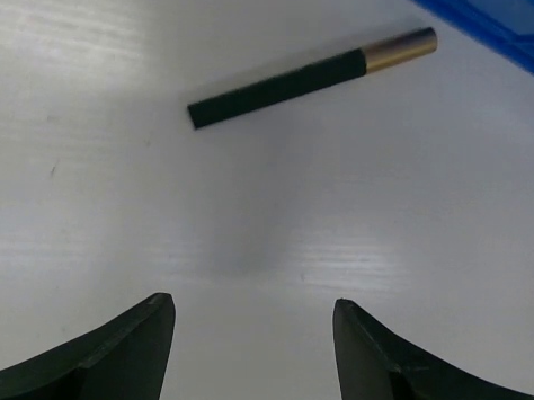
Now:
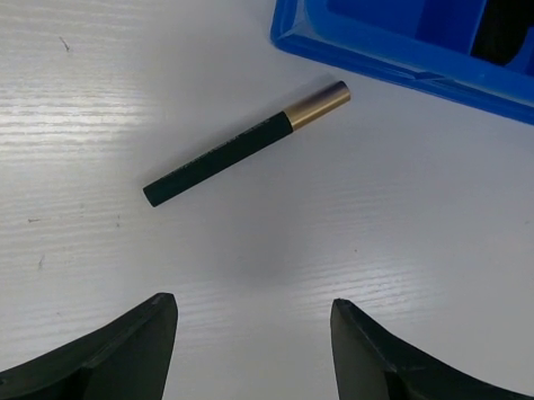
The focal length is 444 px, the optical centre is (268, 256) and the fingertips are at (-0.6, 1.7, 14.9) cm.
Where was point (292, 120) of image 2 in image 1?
[368, 60]
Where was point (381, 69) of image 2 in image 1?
[480, 21]
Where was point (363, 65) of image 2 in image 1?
[462, 13]
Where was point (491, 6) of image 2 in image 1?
out of view
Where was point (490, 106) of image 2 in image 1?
out of view
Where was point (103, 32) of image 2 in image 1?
out of view
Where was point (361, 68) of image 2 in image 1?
[457, 16]
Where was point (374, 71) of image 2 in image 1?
[470, 23]
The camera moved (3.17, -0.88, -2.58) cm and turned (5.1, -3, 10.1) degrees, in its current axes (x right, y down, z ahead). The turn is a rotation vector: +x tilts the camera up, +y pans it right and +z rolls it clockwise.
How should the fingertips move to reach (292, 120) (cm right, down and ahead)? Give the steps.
Match in image 1: (368, 60)
Lens distortion: small
Without the rotation = (368, 60) rotated by (-5.1, 3, -10.1) degrees = (357, 88)
Parallax in x = 357 - 292 = 65 px
Pixels from centre = 357 - 268 = 89 px
Depth = (focal length · move right - pixels from centre · move ahead) / parallax = (444 · 3.17 - 89 · (-2.58)) / 65 = (1407.48 - (-229.62)) / 65 = 1637.1 / 65 = 25.2 cm
Right of the camera = (x - centre x) · depth / focal length = (292 - 268) · 25.2 / 444 = 1.4 cm
Down from the camera = (y - centre y) · depth / focal length = (120 - 256) · 25.2 / 444 = -7.7 cm
Offset = (right, down, depth) - fingertips = (1.4, -7.7, 25.2) - (-0.6, 1.7, 14.9) = (2.0, -9.4, 10.3) cm
If I closed now, would that point be between the fingertips? no
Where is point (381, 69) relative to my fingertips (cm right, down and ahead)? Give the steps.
Match in image 1: (480, 21)
Lens distortion: small
Without the rotation = (480, 21) rotated by (-5.1, 3, -10.1) degrees = (458, 30)
Parallax in x = 458 - 381 = 77 px
Pixels from centre = 458 - 268 = 190 px
Depth = (focal length · move right - pixels from centre · move ahead) / parallax = (444 · 3.17 - 190 · (-2.58)) / 77 = (1407.48 - (-490.2)) / 77 = 1897.68 / 77 = 24.6 cm
Right of the camera = (x - centre x) · depth / focal length = (381 - 268) · 24.6 / 444 = 6.3 cm
Down from the camera = (y - centre y) · depth / focal length = (69 - 256) · 24.6 / 444 = -10.4 cm
Offset = (right, down, depth) - fingertips = (6.3, -10.4, 24.6) - (-0.6, 1.7, 14.9) = (6.9, -12.1, 9.7) cm
If I closed now, would that point be between the fingertips? no
